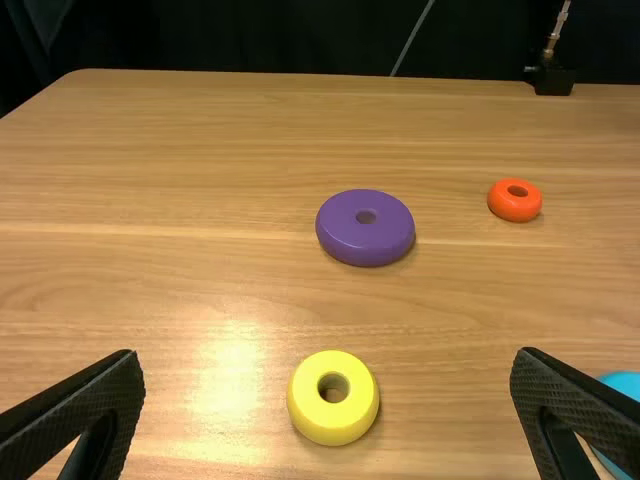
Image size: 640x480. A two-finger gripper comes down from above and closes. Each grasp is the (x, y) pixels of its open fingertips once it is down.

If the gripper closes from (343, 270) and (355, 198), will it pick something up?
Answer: Yes

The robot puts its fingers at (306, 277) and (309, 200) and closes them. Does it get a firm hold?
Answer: No

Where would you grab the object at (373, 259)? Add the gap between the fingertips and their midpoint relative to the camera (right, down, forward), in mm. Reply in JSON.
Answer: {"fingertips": [[307, 226], [421, 238]], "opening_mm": 90, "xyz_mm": [32, -4, 310]}

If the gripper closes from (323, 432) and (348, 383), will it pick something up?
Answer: No

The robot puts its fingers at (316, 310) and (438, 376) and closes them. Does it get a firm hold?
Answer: No

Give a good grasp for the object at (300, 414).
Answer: [[267, 398], [397, 409]]

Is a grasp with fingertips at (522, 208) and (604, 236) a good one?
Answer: No

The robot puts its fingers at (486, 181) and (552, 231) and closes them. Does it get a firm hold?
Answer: Yes

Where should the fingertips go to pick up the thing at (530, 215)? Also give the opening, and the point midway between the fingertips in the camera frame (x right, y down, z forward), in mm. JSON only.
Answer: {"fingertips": [[475, 193], [550, 218]], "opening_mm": 64, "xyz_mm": [164, -28, 339]}

